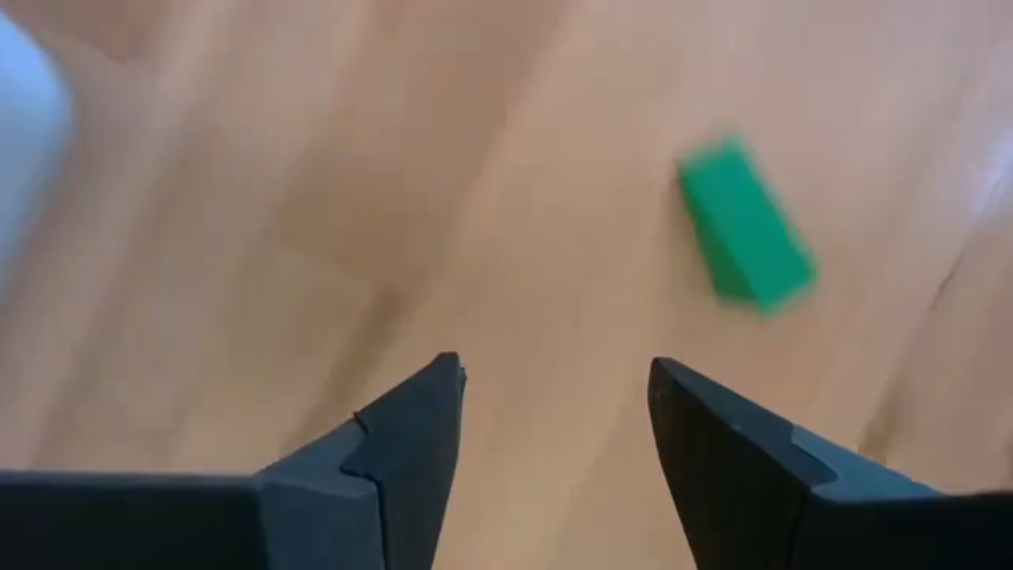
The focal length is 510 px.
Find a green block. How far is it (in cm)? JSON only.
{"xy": [746, 243], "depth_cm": 19.3}
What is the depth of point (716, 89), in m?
0.196
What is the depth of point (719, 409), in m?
0.078
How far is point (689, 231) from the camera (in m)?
0.203
